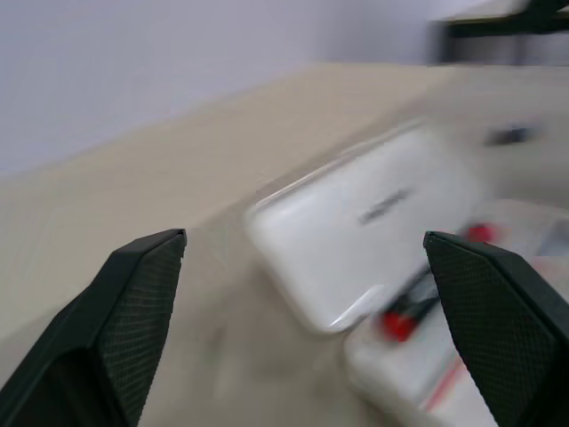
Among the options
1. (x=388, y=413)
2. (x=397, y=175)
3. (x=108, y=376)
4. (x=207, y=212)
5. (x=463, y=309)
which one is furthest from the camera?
(x=207, y=212)

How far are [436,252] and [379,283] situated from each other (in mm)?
98

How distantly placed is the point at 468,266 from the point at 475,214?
194 mm

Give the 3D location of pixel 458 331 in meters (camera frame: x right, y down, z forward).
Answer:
(0.043, 0.029, 0.086)

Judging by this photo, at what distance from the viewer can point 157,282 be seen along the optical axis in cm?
7.9

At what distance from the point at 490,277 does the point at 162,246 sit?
73mm

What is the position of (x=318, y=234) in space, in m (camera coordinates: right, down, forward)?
(0.018, 0.010, 0.191)

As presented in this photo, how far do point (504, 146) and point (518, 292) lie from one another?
383mm

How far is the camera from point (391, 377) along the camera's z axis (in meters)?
0.16

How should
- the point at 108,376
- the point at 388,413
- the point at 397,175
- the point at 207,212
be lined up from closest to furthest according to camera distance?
the point at 108,376 → the point at 388,413 → the point at 397,175 → the point at 207,212

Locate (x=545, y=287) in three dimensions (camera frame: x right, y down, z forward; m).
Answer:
(0.050, 0.014, 0.067)

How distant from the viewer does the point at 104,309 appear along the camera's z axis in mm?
61

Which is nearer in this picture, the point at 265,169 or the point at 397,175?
the point at 397,175

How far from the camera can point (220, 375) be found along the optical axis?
179mm

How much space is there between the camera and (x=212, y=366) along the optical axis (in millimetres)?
185

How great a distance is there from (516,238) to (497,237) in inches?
0.46

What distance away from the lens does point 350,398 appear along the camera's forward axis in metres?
0.16

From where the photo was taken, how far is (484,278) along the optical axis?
75 mm

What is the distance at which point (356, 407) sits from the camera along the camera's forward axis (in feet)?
0.52

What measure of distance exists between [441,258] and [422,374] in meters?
0.09

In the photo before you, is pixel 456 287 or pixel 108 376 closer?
pixel 108 376

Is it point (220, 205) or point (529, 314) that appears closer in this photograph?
point (529, 314)

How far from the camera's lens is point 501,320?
0.227 feet
